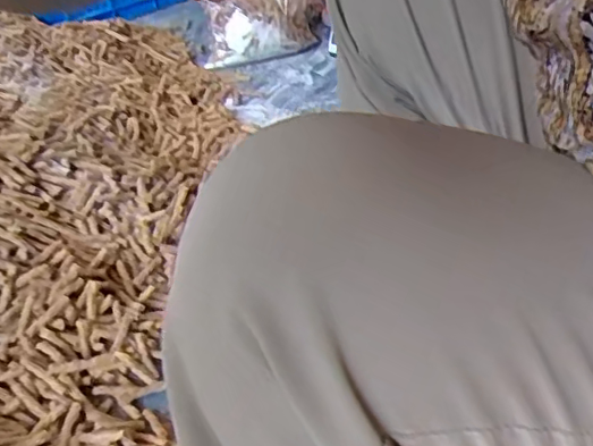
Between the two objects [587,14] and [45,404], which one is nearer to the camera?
[587,14]

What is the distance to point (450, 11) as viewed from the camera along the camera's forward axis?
18.19 inches

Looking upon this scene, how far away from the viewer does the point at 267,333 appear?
16.6 cm

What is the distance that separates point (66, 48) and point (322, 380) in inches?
46.07

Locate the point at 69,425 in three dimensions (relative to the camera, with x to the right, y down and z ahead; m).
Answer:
(-0.206, 0.188, 0.638)

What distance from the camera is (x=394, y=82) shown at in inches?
20.08

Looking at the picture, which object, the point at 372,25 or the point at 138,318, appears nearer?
the point at 372,25

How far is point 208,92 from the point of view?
1143mm

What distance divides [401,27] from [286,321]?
36.6cm

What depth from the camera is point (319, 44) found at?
128.3cm

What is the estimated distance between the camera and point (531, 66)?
1.448 feet

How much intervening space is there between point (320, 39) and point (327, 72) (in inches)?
4.57

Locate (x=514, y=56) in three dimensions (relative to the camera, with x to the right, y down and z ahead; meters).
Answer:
(0.155, -0.118, 0.448)

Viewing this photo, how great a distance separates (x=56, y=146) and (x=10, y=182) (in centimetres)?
9.0

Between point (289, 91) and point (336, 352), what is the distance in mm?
1048

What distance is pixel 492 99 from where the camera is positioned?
465 mm

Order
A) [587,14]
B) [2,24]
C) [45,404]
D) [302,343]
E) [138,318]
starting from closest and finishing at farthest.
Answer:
[302,343] < [587,14] < [45,404] < [138,318] < [2,24]

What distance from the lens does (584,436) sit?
173mm

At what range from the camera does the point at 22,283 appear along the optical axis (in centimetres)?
72.0

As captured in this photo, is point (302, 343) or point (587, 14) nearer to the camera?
point (302, 343)

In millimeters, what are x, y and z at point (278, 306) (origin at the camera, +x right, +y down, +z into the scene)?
(-4, 21, 167)

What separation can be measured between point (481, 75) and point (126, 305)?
46.3 centimetres

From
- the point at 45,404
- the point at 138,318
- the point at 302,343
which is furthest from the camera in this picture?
the point at 138,318
